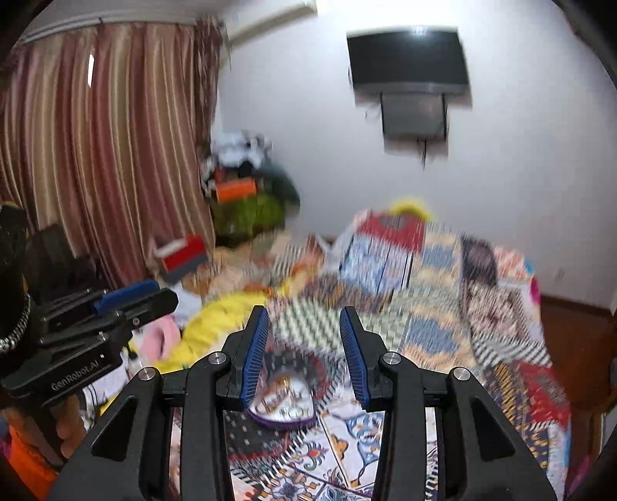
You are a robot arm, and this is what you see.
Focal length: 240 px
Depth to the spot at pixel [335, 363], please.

Its depth is about 0.37 meters.

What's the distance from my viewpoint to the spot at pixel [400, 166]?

About 1.35 meters from the camera.

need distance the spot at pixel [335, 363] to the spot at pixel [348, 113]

It's about 1.52 meters.

